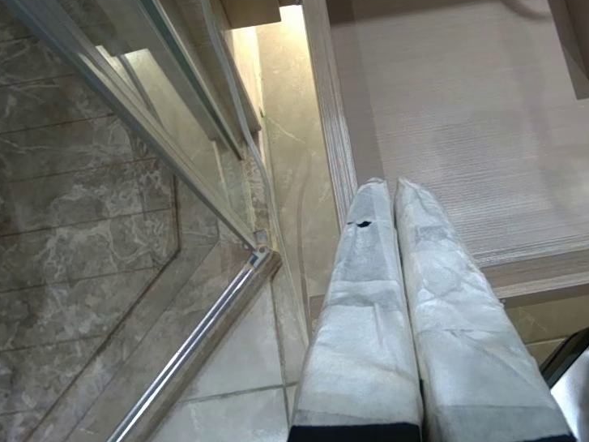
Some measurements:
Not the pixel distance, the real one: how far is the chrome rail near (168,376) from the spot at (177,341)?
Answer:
around 4.0cm
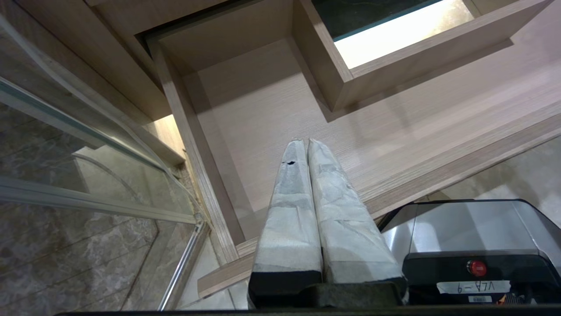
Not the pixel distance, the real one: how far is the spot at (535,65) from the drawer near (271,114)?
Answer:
around 49.7cm
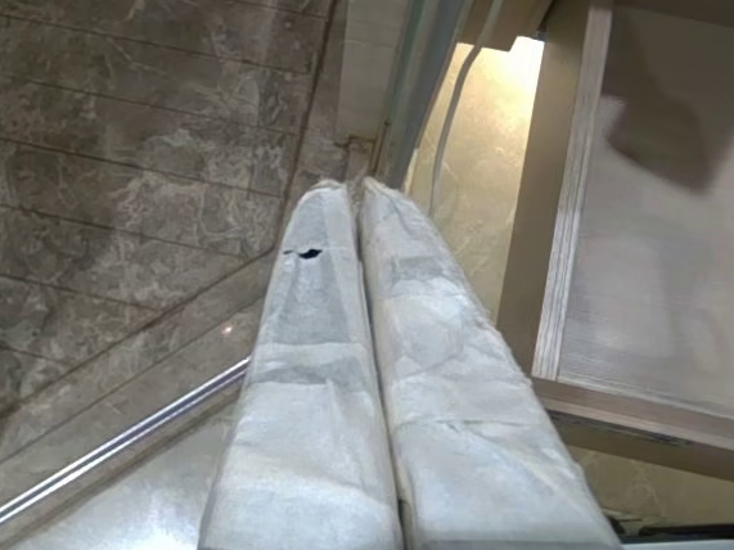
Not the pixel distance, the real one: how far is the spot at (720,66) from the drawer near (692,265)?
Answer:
around 16.7cm
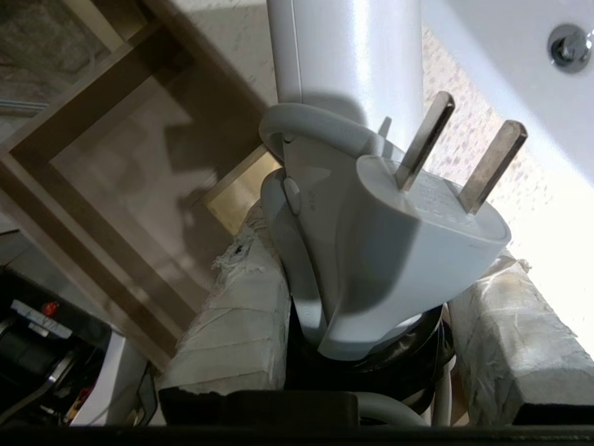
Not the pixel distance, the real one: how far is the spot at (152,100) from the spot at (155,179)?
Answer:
around 14.6cm
